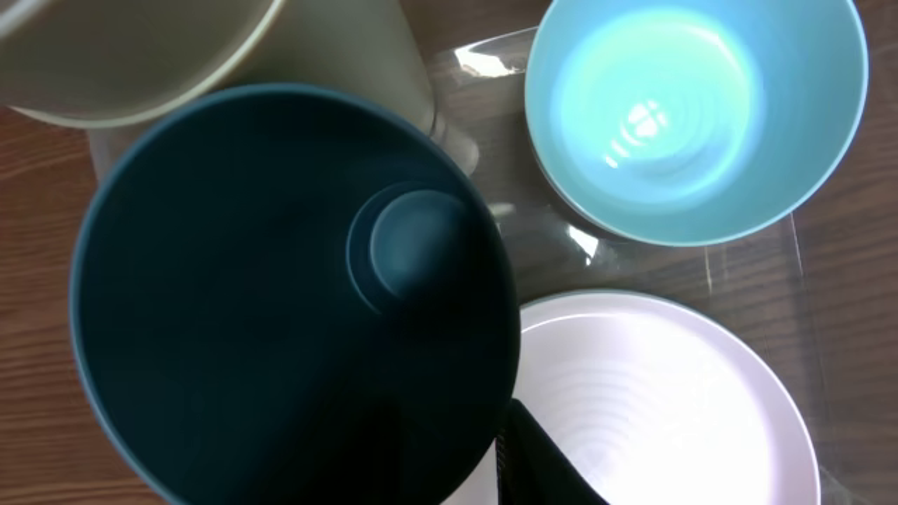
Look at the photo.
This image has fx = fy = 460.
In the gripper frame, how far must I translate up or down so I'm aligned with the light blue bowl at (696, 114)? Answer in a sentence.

According to the wrist camera, the light blue bowl at (696, 114) sits relative to the claw's center line at 1.5 inches up.

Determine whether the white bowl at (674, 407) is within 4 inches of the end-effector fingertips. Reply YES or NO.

NO

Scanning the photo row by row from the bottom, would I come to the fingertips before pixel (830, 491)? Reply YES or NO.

NO.

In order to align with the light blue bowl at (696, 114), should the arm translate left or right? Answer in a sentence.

To grasp the light blue bowl at (696, 114), the jaws have to slide right.

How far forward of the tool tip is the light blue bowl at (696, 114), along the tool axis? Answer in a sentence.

Along where the gripper points, the separation between its tips and the light blue bowl at (696, 114) is 5.8 inches.

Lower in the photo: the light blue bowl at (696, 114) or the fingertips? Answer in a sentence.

In the photo, the fingertips appear lower than the light blue bowl at (696, 114).

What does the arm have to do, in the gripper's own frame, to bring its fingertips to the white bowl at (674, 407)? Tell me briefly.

It's 4.4 inches right, 3.8 inches down and 3.9 inches forward.

